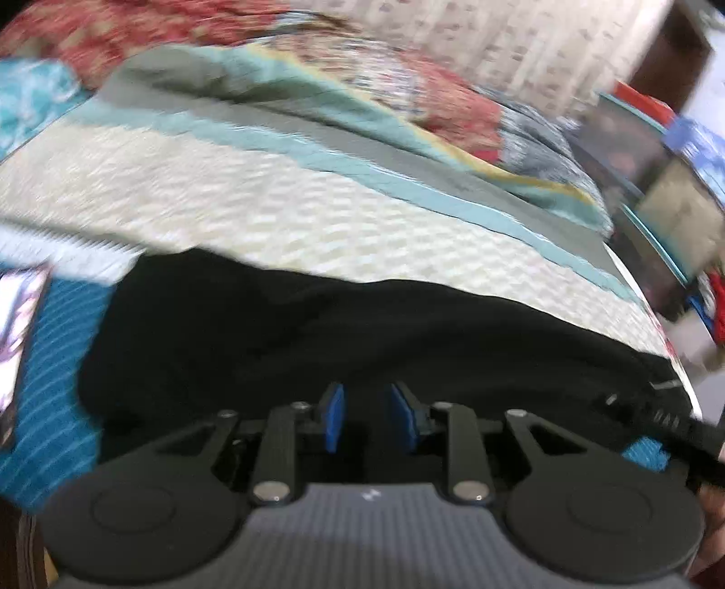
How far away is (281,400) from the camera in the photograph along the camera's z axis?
7.61 inches

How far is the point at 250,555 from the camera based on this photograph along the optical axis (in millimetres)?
42

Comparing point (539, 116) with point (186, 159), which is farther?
point (539, 116)

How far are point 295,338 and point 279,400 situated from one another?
48 millimetres

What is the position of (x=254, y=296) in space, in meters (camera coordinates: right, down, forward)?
(-0.079, -0.011, 0.219)

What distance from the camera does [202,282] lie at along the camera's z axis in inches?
8.11

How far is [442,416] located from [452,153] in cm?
68.8

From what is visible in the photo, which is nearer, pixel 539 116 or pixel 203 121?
pixel 203 121

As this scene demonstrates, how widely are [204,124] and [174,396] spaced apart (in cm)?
49.7

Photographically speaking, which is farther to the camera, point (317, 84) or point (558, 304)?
point (317, 84)

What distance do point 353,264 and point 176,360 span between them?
21.5cm

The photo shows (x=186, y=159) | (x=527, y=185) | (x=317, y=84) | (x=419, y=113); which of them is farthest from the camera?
(x=527, y=185)

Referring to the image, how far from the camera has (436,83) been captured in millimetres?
659

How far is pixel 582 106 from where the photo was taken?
3.799 feet

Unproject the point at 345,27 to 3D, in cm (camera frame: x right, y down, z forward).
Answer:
(-7.6, -82.0, 71.4)

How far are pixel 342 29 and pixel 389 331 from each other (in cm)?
94.3

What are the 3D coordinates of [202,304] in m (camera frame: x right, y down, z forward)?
(-0.109, -0.005, 0.199)

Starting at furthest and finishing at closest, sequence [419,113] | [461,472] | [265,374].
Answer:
[419,113] > [265,374] > [461,472]

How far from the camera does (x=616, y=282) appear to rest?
27.20 inches

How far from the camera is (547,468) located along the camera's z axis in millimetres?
63

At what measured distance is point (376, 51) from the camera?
0.726 meters

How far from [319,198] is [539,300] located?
34.0 centimetres

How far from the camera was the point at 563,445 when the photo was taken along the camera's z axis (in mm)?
77
